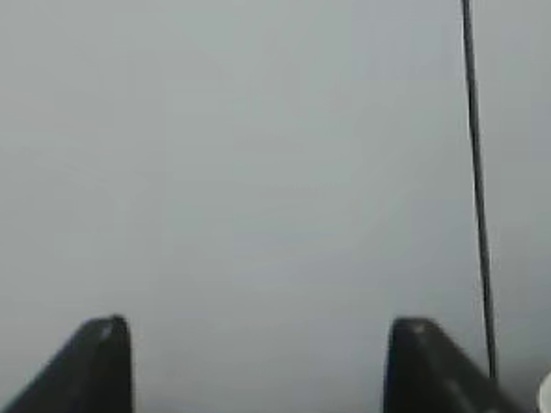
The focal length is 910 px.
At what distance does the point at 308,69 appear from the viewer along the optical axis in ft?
1.425

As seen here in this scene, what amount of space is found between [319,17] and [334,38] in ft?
0.040

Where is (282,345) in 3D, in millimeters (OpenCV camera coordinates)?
(3, 73, 490)

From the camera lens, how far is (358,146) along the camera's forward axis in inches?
17.76

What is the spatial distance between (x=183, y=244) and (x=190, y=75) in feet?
0.291

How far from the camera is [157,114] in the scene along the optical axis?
43.8 cm

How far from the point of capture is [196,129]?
1.450 ft

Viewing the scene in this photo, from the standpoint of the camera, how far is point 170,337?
1.589 ft

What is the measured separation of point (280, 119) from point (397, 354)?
1.115ft

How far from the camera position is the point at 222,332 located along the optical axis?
48.5 centimetres

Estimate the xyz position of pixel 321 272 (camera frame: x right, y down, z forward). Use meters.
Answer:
(0.023, 0.034, 0.476)

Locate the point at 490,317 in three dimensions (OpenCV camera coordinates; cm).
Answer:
(11.2, 5.7, 49.3)

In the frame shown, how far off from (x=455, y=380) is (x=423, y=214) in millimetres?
373

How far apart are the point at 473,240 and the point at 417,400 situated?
1.261ft

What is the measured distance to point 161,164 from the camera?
44.8cm

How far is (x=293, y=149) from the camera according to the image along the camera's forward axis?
45.0cm

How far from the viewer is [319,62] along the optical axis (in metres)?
0.433

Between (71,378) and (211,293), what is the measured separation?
1.241 feet
